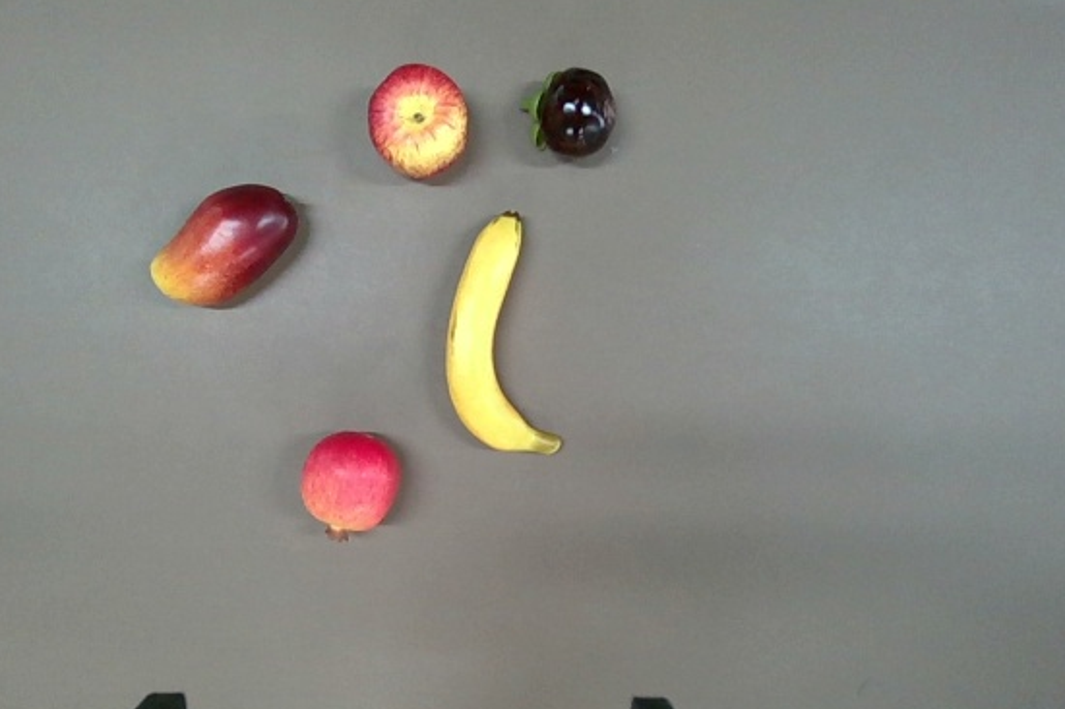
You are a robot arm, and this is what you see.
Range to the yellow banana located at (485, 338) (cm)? That's 58 cm.
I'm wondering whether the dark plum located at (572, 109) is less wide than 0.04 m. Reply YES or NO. NO
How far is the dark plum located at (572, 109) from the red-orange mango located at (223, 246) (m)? Around 0.27 m, point to point.
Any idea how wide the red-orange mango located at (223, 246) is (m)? Approximately 0.07 m.
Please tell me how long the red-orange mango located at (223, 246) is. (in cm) Around 11 cm, longest side.
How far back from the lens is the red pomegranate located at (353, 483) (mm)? Depth: 573 mm.
